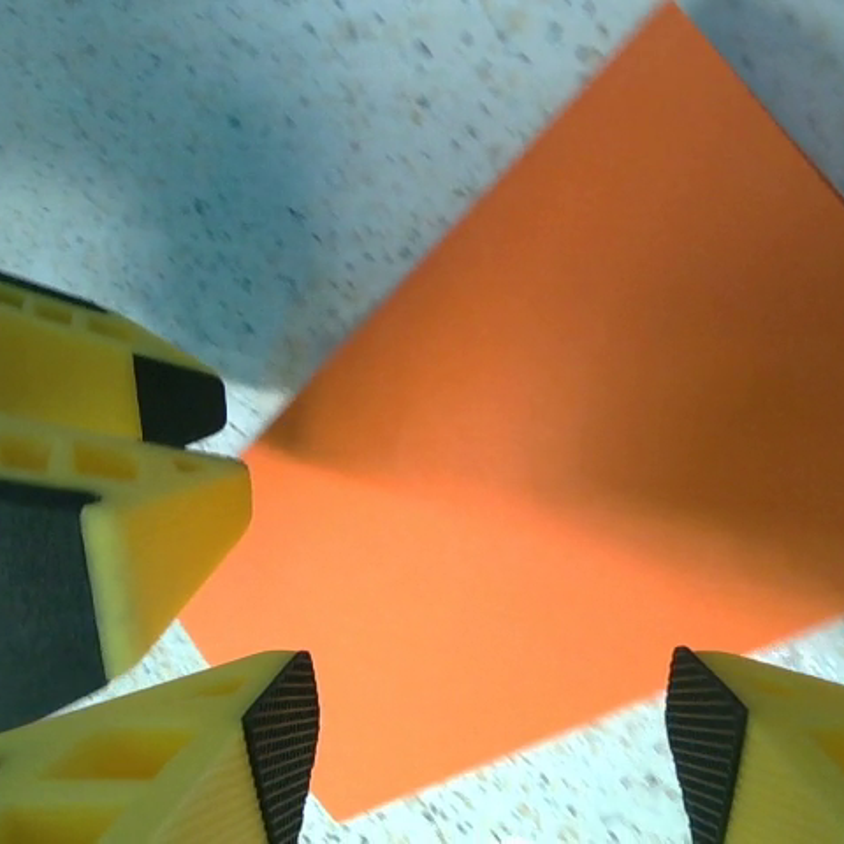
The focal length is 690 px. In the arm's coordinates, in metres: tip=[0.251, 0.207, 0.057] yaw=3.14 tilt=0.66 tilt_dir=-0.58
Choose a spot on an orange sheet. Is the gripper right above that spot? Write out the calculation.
Orange sheet: pixel (658, 412)
Where the gripper would land: (619, 590)
Gap right in the image ≈ 0.008 m
Gap up in the image ≈ 0.034 m
Image right, in the arm's axes = (cos(yaw), sin(yaw)) = (cos(3.14), sin(3.14)) = (-1.000, 0.002)
Image up, in the arm's axes = (-sin(yaw), cos(yaw)) = (-0.002, -1.000)
Move = gap right * image right + gap up * image up = 0.008 * (-1.000, 0.002) + 0.034 * (-0.002, -1.000) = (-0.008, -0.034) m
New position = tip + move = (0.251, 0.207) + (-0.008, -0.034) = (0.243, 0.173) m
Length of the move = sqrt((-0.008)^2 + (-0.034)^2) = 0.035 m
Lined up (within 0.02 m)? 0.035 >= 0.02, so no
